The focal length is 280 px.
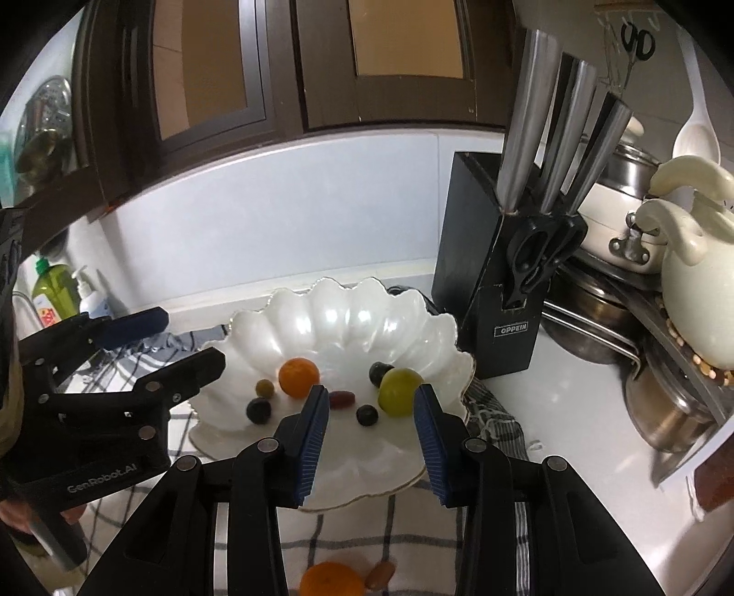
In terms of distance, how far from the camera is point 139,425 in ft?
0.24

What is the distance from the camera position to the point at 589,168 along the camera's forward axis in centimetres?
13.7

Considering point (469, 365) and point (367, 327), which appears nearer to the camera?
point (469, 365)

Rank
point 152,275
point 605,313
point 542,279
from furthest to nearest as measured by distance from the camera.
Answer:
point 152,275
point 605,313
point 542,279

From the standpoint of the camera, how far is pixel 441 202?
36.7 cm

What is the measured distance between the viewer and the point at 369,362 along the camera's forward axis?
329 millimetres

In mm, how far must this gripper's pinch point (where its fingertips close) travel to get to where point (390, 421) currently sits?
151

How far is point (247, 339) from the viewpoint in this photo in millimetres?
328

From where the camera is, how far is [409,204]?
36.6 centimetres

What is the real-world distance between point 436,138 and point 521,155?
215 millimetres

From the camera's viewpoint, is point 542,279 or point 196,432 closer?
point 196,432

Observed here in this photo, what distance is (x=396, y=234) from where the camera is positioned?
39.2cm

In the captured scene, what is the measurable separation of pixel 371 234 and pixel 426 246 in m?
0.08

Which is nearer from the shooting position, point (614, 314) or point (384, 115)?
point (614, 314)

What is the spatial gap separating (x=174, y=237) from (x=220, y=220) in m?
0.09

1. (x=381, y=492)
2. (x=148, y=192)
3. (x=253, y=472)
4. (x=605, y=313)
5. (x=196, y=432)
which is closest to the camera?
(x=253, y=472)

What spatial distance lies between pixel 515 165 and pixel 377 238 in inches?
10.21

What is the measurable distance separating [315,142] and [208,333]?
12.96 inches

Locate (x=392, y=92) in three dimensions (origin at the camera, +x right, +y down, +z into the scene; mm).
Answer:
(31, -325, 317)

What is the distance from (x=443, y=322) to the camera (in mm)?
292

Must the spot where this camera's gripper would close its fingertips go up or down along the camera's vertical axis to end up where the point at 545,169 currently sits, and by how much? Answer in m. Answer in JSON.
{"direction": "up", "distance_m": 0.140}

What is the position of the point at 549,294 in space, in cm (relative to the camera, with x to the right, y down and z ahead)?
(23.2, -2.8, 31.5)

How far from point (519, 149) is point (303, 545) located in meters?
0.33

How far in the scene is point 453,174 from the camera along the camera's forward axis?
245mm

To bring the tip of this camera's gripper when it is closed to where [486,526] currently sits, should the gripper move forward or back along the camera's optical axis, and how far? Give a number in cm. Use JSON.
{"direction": "back", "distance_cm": 8.2}

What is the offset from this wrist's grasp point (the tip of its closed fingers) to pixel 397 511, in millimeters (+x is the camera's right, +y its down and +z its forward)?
(21, 130, 69)

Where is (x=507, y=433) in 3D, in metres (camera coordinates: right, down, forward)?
(0.135, 0.117, 0.241)
